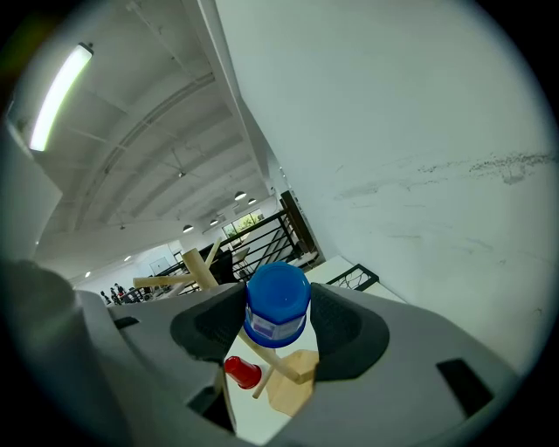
Q: Quick one: depth of pixel [341, 210]?
A: 0.406 metres
Q: For this image, determine the depth of pixel [356, 285].
A: 0.355 metres
Q: Does the camera see pixel [357, 115] from a shorter distance than pixel [224, 220]?
A: yes
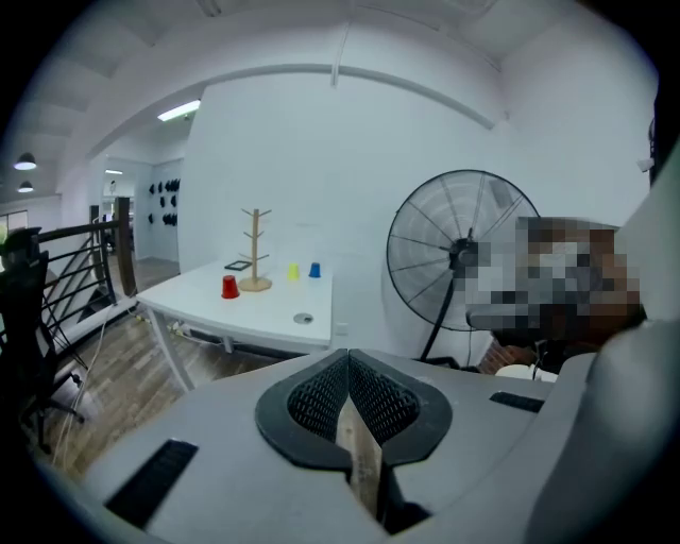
Q: Quick one: depth of pixel [370, 327]?
A: 1.135 metres
Q: For this image, determine the depth of pixel [358, 158].
A: 0.834 metres
Q: Does the camera see pixel [408, 281] from a shorter distance than pixel [377, 291]?
A: yes
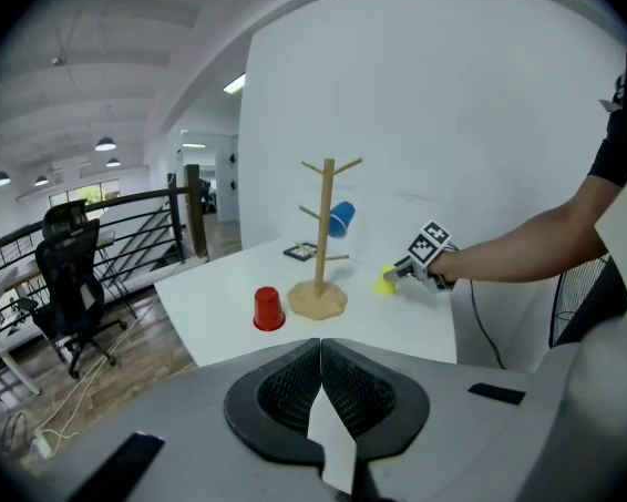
Q: Quick one: depth of pixel [266, 336]?
A: 0.316 metres
Q: For this image, determine the depth of pixel [339, 226].
A: 0.382 metres
Q: Does the camera see pixel [386, 197] from a shorter distance than pixel [286, 141]?
A: yes
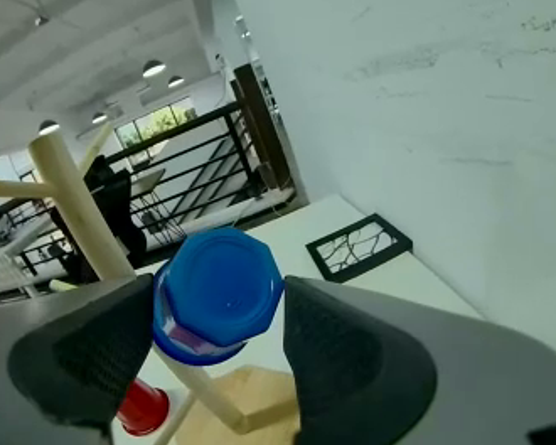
Q: Quick one: depth of pixel [19, 66]?
A: 2.362 metres
Q: For this image, determine the depth of pixel [261, 9].
A: 0.529 metres
Q: Does the camera see pixel [235, 371] from a shorter distance than pixel [251, 91]?
A: yes
